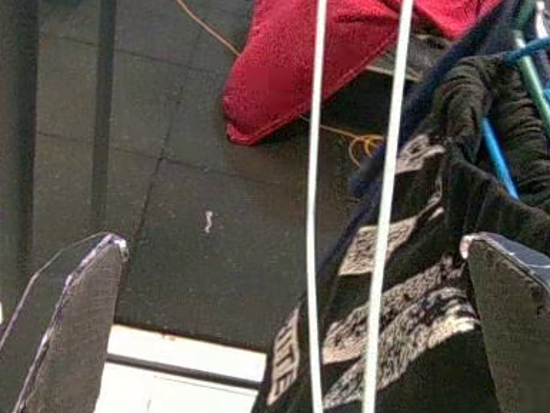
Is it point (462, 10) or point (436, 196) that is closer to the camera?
point (436, 196)

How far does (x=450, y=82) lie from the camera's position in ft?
1.023

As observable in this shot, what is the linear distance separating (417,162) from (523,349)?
23.5cm

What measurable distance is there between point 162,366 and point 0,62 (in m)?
0.785

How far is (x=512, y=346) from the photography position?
0.317ft

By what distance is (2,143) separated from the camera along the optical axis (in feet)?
0.976

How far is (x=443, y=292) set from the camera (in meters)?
0.249

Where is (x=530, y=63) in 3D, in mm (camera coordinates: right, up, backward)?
(134, 75, -304)

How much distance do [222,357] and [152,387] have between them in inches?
5.38

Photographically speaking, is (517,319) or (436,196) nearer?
(517,319)

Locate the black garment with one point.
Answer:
(387, 340)

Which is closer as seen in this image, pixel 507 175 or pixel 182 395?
pixel 507 175

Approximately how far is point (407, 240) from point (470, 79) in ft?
0.302

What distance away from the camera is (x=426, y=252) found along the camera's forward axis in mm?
277

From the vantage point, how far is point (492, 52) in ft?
1.083

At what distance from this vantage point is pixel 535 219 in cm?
21.4

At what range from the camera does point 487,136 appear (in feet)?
0.968

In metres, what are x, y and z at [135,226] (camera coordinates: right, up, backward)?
(-0.288, -0.040, -1.161)
